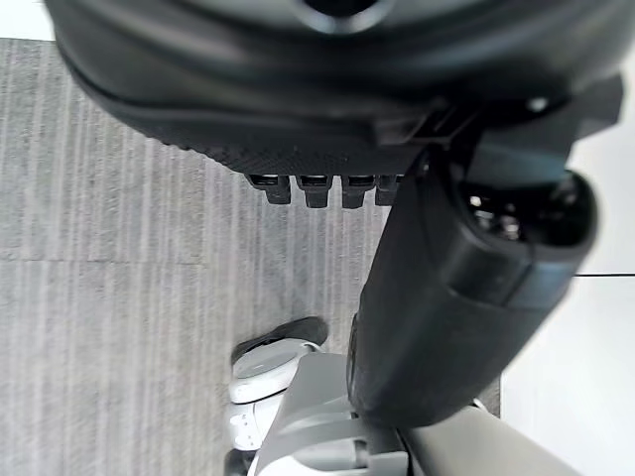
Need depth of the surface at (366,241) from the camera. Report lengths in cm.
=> roughly 63.2 cm
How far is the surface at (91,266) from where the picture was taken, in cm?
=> roughly 54.5 cm
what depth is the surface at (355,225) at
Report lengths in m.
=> roughly 0.630 m
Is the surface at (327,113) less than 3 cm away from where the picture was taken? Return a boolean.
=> false
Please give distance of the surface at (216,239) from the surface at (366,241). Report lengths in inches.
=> roughly 12.1 in
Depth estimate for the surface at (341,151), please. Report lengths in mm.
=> roughly 63 mm
